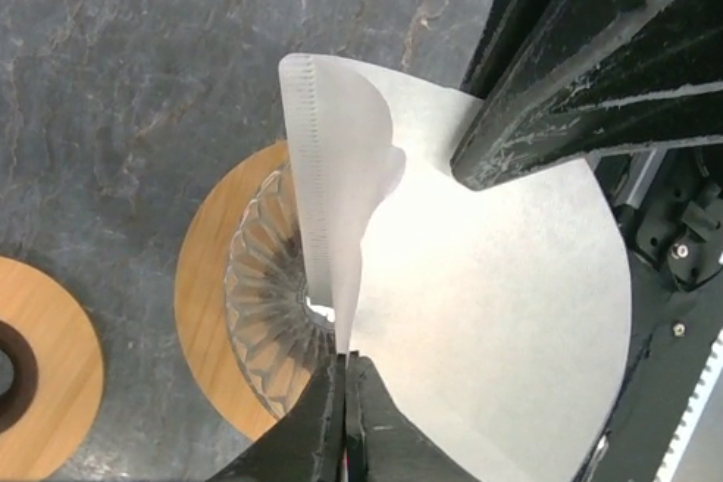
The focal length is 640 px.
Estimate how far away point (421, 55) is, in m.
0.40
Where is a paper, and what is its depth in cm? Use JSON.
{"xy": [475, 285], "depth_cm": 17.9}
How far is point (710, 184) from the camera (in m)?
0.44
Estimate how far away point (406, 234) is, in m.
0.17
